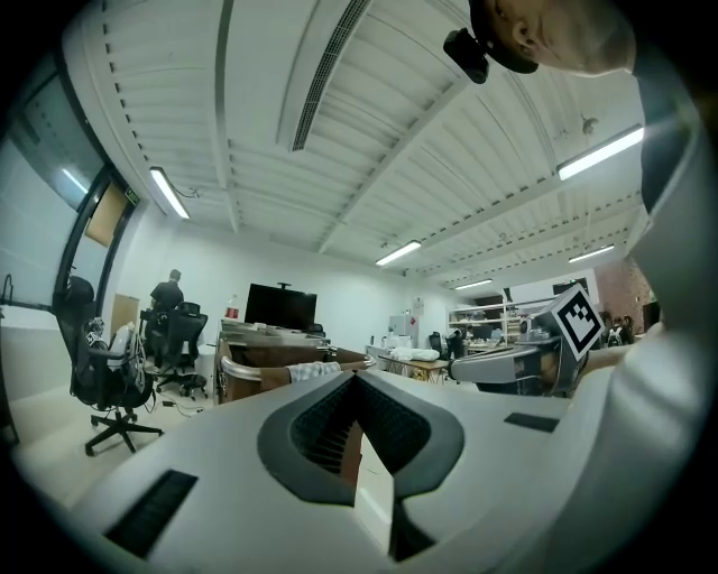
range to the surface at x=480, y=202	2.09 m
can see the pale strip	Y
